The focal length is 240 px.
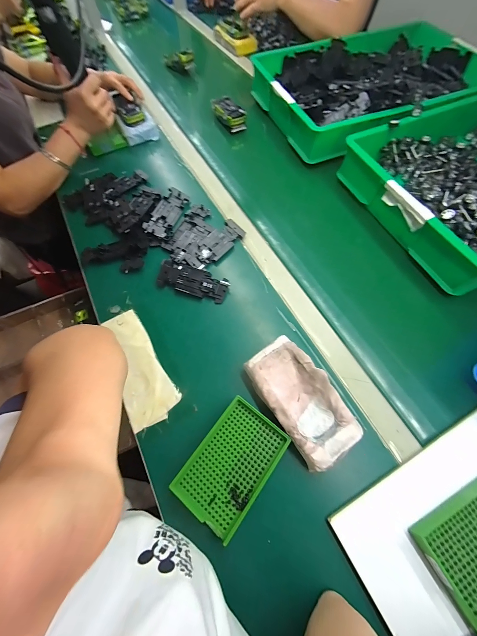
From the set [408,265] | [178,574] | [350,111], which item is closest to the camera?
[178,574]

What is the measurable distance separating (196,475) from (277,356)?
188mm

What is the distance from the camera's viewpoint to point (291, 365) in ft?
1.155

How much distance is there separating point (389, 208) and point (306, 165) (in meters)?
0.244

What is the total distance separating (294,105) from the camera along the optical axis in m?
0.528

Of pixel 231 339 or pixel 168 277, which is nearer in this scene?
pixel 231 339

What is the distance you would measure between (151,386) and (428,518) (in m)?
0.384

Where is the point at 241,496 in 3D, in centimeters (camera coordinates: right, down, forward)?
(0.4, 21.9, 29.5)

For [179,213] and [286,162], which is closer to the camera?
[179,213]

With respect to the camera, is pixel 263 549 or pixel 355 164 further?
pixel 355 164

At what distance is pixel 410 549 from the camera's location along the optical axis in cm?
27.4

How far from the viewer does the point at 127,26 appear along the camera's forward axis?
3.158ft

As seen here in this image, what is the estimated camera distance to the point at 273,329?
0.401 metres

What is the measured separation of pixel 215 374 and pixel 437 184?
1.817 ft

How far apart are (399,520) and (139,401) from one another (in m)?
0.366

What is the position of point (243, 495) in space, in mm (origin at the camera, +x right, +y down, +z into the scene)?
(6, 219, 296)

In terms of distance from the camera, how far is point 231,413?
0.337 metres

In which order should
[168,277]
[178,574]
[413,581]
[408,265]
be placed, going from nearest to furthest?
[178,574] < [413,581] < [168,277] < [408,265]

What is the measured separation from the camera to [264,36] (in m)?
0.812

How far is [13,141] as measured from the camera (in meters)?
0.531

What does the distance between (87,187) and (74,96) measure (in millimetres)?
163

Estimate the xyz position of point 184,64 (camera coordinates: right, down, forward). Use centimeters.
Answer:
(-16.4, -77.5, 73.5)

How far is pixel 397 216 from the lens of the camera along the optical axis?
1.465 ft
